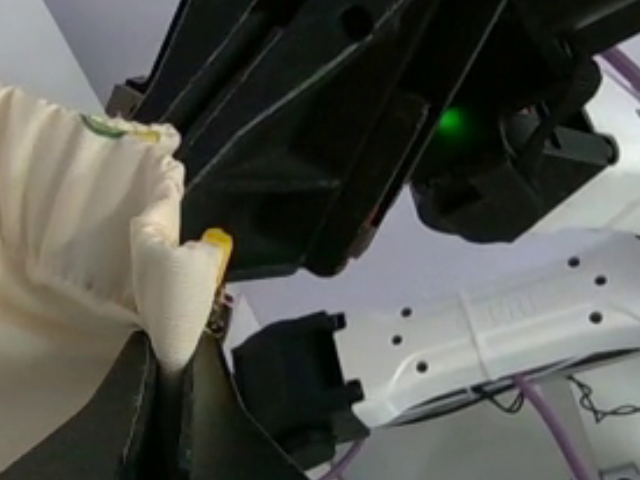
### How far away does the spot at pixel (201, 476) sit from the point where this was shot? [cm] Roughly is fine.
9

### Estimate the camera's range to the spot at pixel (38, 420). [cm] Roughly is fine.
15

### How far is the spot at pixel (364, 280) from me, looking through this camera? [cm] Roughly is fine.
90

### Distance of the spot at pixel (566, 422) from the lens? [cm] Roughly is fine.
99

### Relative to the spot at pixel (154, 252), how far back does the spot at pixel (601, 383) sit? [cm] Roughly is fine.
85

